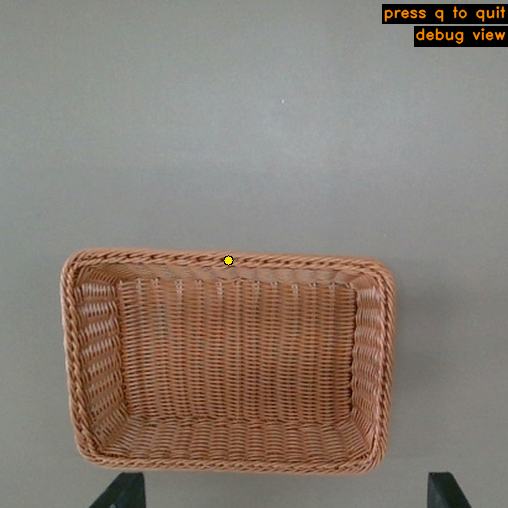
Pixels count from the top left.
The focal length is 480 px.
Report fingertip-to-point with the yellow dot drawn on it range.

13.6 inches

